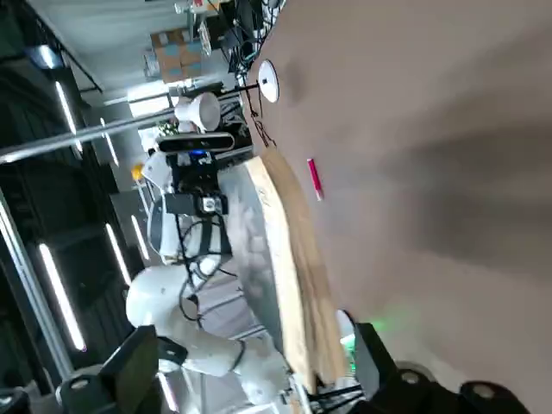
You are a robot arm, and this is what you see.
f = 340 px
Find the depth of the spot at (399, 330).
~0.789 m
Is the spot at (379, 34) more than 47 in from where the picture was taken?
no
